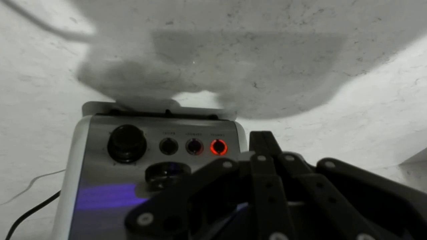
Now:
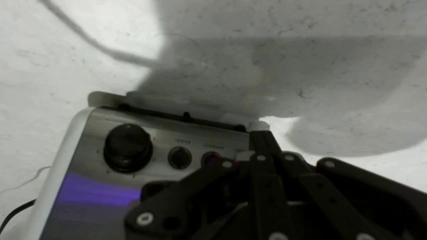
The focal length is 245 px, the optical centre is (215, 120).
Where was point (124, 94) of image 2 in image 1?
[114, 101]
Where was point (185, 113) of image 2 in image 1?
[167, 110]
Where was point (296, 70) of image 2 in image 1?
[248, 68]
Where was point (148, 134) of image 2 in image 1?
[142, 131]
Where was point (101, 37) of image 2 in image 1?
[93, 60]
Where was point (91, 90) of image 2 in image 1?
[85, 101]
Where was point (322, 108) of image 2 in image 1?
[274, 94]
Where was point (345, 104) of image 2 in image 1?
[290, 89]
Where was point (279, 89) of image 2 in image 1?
[239, 84]
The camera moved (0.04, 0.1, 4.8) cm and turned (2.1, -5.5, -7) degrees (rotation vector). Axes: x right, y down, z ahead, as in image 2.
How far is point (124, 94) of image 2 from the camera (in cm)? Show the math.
Same point in image 1: (114, 101)
Lens distortion: small
Without the rotation = (114, 101) rotated by (-2.1, 5.5, 7) degrees = (143, 100)
Disparity in x = 143 - 124 = 19 px
Pixels from centre = 143 - 215 = -72 px
Depth = (focal length * move right - pixels from centre * move ahead) / disparity = (245 * 0.04 - (-72) * 4.8) / 19 = (9.8 - (-345.6)) / 19 = 355.4 / 19 = 18.7 cm
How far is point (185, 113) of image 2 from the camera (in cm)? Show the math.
Same point in image 1: (167, 110)
Lens distortion: small
Without the rotation = (167, 110) rotated by (-2.1, 5.5, 7) degrees = (192, 115)
Disparity in x = 192 - 185 = 7 px, too small to triangulate
Depth: about 21.3 cm
